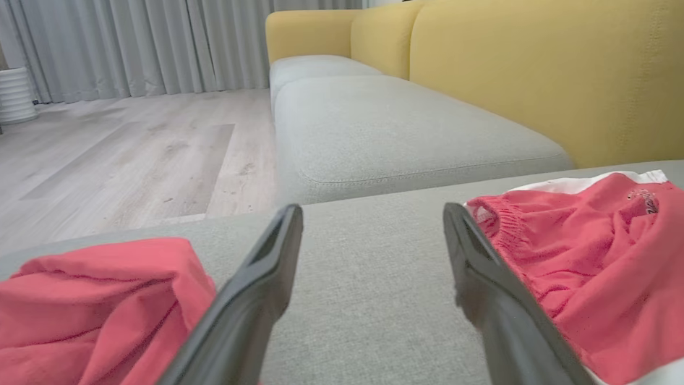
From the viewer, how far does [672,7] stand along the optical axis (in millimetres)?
521

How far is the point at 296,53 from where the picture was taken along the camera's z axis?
8.631ft

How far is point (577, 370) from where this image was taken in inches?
2.21

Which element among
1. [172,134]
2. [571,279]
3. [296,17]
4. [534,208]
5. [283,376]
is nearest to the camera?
[283,376]

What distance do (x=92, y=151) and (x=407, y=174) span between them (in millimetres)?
1900

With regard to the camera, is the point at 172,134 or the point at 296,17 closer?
the point at 172,134

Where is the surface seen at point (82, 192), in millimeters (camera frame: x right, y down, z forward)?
(-993, -2, 1419)

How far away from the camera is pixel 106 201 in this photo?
4.386 feet

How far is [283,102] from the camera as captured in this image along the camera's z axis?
1.216m

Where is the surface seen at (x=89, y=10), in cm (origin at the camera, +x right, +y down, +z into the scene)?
(-206.5, -149.1, 297.2)

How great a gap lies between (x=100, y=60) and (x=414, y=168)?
3527 millimetres

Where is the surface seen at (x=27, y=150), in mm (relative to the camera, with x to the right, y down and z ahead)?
(-1665, -225, 1951)

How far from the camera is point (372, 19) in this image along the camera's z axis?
203.8 centimetres

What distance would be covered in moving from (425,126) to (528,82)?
324 mm

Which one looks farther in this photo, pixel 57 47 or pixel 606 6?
pixel 57 47

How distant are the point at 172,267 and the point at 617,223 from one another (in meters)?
0.318

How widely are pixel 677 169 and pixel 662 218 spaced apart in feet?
1.120

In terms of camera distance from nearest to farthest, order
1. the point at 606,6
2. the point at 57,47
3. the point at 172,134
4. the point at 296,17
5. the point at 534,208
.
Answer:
the point at 534,208 → the point at 606,6 → the point at 172,134 → the point at 296,17 → the point at 57,47

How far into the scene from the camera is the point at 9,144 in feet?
6.857

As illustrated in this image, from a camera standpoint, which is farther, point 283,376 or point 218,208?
point 218,208

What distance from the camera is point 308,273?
28.9 cm

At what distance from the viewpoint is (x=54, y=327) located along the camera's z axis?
0.188 metres

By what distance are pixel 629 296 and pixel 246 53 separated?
3.577m
